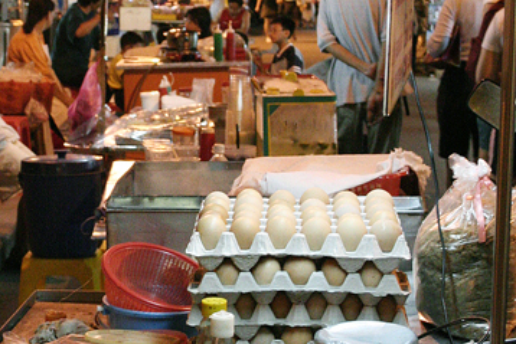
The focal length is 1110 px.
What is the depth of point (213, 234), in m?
2.795
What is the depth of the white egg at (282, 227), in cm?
274.2
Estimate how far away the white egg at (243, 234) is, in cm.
277.1
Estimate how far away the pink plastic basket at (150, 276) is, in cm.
380.5
